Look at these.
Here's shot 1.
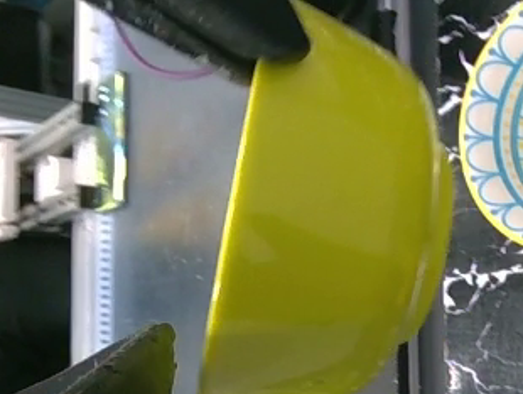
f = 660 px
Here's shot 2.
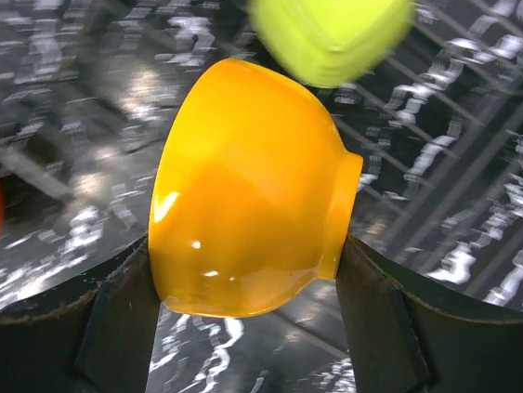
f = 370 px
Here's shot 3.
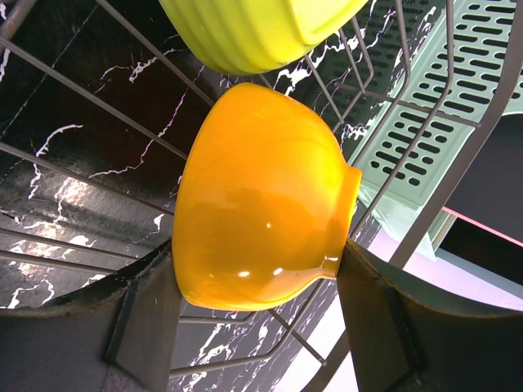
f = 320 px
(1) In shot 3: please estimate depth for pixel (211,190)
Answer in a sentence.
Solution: By my estimate, pixel (211,190) is 4.3in from the camera.
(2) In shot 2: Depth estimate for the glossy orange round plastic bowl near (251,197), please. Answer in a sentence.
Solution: The scene depth at the glossy orange round plastic bowl near (251,197) is 4.4in.
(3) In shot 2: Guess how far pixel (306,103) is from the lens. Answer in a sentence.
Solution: The distance from the camera to pixel (306,103) is 5.1in.
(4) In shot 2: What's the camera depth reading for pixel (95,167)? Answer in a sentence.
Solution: The depth of pixel (95,167) is 12.7in.
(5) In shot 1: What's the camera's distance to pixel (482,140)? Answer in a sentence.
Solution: From the lens, pixel (482,140) is about 12.9in away.
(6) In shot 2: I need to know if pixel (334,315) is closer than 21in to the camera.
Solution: yep
